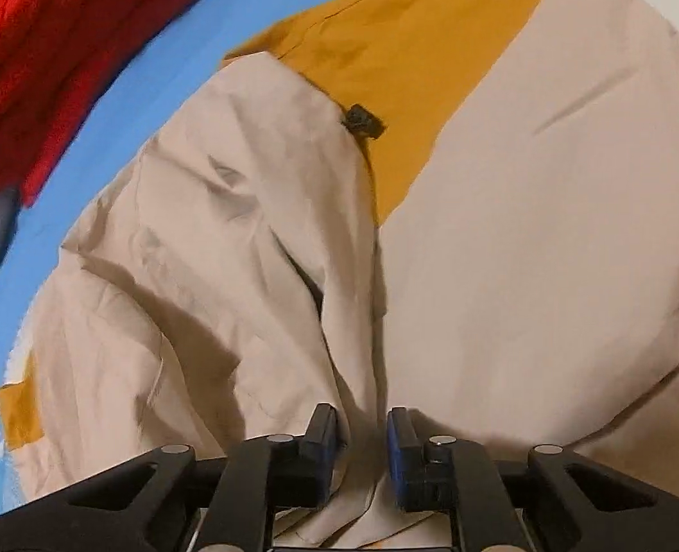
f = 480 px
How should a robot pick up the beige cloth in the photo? Pinch a raised fold of the fabric gently and lift it slowly so it doesn't snag.
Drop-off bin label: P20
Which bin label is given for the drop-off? The drop-off bin label is P20.
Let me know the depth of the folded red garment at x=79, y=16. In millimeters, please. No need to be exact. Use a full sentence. From the viewpoint of this photo, the folded red garment at x=79, y=16 is 508 millimeters away.
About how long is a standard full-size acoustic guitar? A full-size acoustic guitar is about one metre long.
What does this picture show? A black two-fingered gripper is positioned over a rumpled beige and mustard cloth, with a blue surface and some red fabric also in view.
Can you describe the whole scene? A wrinkled beige cloth with mustard-coloured sections fills most of the view, and a small dark piece sits near one of its folds. A blue surface shows at the upper left, with red fabric in the corner. The black fingers of a gripper reach in from the bottom edge.
